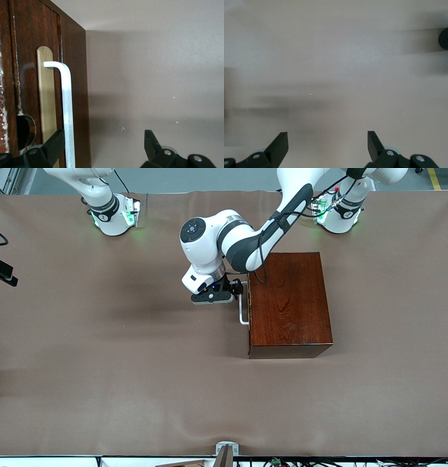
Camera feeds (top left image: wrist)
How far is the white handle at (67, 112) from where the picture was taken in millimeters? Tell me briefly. Looks like 177mm.
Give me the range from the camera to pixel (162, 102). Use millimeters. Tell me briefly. About 296mm.
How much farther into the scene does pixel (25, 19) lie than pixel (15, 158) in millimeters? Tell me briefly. Around 48mm deeper.
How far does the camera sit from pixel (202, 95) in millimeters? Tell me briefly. Around 279mm.
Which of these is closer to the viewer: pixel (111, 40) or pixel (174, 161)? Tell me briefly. Looks like pixel (174, 161).
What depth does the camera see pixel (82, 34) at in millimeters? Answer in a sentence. The camera is 306mm from pixel (82, 34).
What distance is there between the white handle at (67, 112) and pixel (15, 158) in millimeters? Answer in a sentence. The distance is about 77mm.
